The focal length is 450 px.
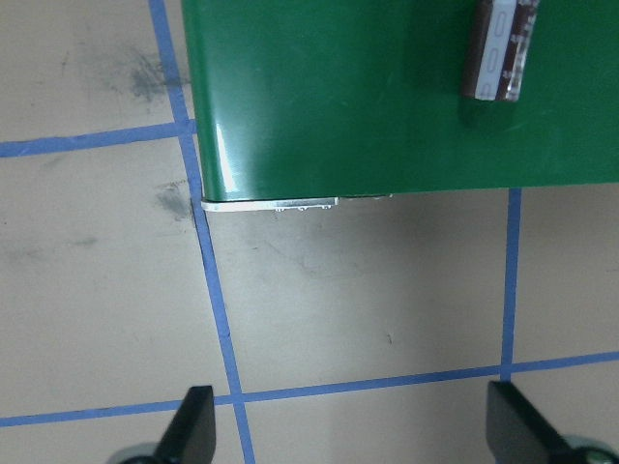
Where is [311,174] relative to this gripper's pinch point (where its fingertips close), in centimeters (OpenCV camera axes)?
(-1.3, -9.1, 9.9)

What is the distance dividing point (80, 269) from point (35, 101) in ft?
0.42

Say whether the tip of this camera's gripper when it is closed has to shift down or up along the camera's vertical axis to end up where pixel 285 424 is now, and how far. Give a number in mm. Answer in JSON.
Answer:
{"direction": "down", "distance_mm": 119}

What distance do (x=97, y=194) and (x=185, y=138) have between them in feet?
0.26

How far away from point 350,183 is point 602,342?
0.30 meters

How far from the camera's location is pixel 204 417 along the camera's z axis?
0.434 feet

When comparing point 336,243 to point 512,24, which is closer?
point 512,24

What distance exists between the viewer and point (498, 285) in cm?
37.0

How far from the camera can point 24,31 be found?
29.5 cm

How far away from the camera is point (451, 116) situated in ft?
0.83

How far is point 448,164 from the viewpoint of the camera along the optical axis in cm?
26.1

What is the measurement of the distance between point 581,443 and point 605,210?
0.779ft

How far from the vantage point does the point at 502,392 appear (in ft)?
0.44

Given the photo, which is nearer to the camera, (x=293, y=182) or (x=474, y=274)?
(x=293, y=182)

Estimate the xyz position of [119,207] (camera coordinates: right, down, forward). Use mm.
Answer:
(-146, -18, 337)

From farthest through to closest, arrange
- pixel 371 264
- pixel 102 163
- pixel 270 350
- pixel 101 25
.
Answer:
pixel 270 350, pixel 371 264, pixel 102 163, pixel 101 25

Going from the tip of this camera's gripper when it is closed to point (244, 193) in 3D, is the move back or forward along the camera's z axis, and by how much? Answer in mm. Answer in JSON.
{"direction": "forward", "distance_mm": 101}

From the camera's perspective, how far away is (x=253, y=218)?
1.128 ft

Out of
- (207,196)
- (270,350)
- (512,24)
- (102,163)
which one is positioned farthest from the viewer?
(270,350)

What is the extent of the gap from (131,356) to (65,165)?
16.5cm

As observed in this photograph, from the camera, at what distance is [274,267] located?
358 mm

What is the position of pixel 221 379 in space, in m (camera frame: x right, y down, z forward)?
(-0.080, 0.130, 0.391)

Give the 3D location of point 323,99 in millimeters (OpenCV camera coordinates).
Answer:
(5, -73, 249)

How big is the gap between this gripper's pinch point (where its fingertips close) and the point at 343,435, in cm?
28.9

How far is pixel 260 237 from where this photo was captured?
34.9 centimetres

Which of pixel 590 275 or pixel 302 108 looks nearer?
pixel 302 108

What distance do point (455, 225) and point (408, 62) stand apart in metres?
0.15
